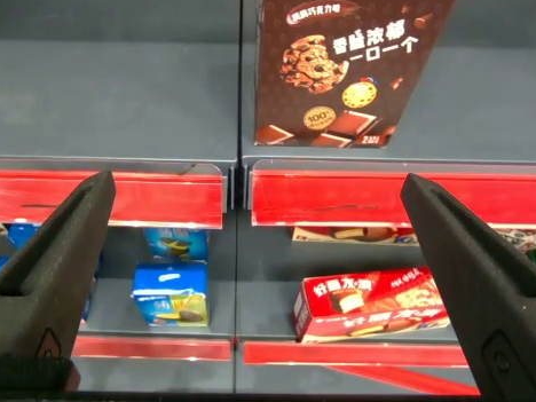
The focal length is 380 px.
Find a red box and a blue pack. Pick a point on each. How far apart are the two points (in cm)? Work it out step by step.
Red box: at (354, 305), depth ≈ 49.8 cm
Blue pack: at (171, 285), depth ≈ 49.9 cm
Difference in the image plane ≈ 24.6 cm
Depth difference = 49.9 - 49.8 = 0.1 cm
Total distance = √(difference in the image plane² + depth difference²) = √(24.6² + 0.1²) = 24.6 cm
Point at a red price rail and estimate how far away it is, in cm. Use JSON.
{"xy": [308, 194], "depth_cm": 25.1}
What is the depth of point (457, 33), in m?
0.33
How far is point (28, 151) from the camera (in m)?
0.26
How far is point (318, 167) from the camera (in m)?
0.25
